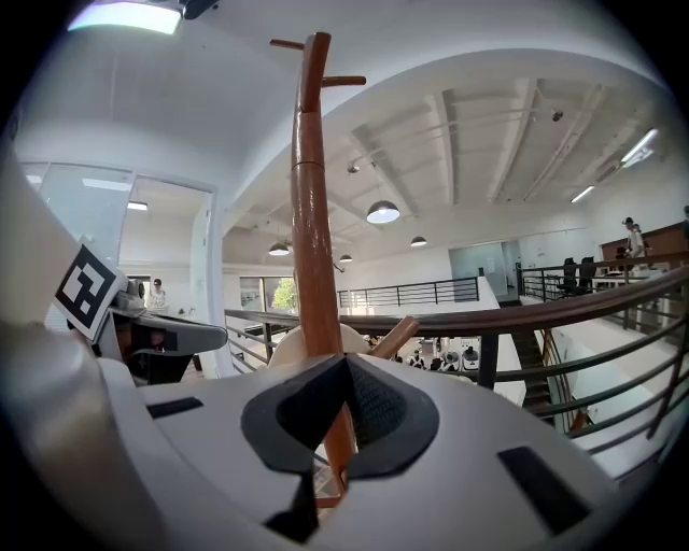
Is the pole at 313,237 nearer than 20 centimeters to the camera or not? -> Yes.
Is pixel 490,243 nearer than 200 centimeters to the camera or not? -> No.
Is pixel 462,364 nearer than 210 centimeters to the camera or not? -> No.
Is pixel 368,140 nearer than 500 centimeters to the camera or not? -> Yes.
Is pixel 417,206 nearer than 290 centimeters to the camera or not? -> No.
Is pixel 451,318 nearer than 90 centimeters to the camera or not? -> Yes.
